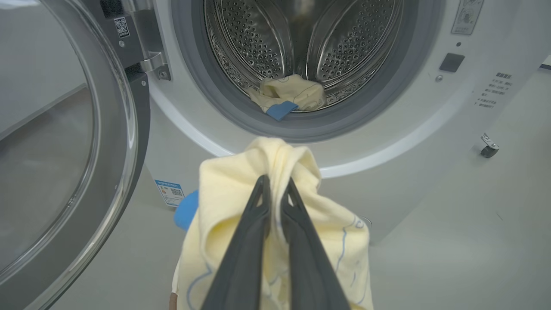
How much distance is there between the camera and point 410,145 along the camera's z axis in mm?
340

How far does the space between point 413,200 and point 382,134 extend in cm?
19.0

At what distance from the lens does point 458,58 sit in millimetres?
263

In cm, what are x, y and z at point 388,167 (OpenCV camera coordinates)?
(19.7, 3.2, 37.4)

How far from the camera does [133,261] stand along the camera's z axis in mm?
495

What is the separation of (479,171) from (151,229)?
1161mm

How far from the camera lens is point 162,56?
11.80 inches

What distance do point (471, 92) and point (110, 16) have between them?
1.481ft

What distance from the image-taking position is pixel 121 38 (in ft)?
0.777

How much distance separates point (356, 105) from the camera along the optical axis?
343 mm

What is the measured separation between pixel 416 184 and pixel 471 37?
0.255 m

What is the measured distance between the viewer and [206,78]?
31.3 centimetres

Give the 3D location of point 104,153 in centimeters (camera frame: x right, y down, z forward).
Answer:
(-19.6, 0.4, 23.8)

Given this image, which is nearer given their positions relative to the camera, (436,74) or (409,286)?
(436,74)

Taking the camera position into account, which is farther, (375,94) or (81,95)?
(375,94)

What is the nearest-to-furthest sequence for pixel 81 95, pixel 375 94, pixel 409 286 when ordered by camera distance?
pixel 81 95 → pixel 375 94 → pixel 409 286

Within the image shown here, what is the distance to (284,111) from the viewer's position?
0.394 meters
